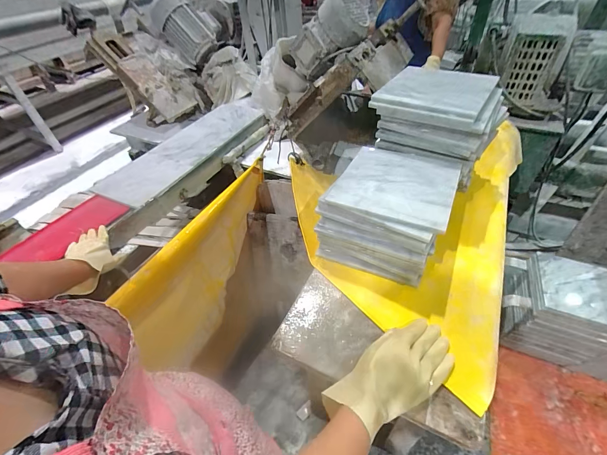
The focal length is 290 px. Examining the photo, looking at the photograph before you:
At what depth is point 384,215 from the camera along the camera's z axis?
0.48 metres

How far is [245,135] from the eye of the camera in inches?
40.09

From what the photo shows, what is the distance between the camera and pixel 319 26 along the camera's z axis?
88.5 cm

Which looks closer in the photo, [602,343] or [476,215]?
[476,215]

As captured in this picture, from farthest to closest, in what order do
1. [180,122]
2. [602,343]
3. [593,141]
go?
1. [593,141]
2. [180,122]
3. [602,343]

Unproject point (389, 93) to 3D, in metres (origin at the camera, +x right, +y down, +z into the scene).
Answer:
(0.182, -0.282, 0.617)

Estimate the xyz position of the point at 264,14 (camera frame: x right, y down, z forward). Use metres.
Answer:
(-0.283, -1.549, 2.122)

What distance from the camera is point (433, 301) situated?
0.51 metres

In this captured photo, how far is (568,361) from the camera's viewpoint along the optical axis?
2.923ft

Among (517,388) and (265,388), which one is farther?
(265,388)

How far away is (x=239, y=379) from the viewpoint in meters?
1.19

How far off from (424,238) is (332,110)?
778mm

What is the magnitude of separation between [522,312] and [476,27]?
3.862 feet

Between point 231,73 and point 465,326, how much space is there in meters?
1.14

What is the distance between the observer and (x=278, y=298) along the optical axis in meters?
1.15

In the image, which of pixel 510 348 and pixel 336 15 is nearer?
pixel 336 15

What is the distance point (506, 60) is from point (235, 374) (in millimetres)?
1469

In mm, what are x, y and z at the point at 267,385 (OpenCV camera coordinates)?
(-145, 629, 1167)

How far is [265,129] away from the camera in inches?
41.89

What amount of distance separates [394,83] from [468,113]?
8.01 inches

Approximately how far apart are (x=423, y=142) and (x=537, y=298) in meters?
0.58

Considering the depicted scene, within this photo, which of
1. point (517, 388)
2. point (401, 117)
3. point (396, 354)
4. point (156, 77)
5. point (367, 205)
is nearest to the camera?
point (396, 354)

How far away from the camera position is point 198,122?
1.10 meters
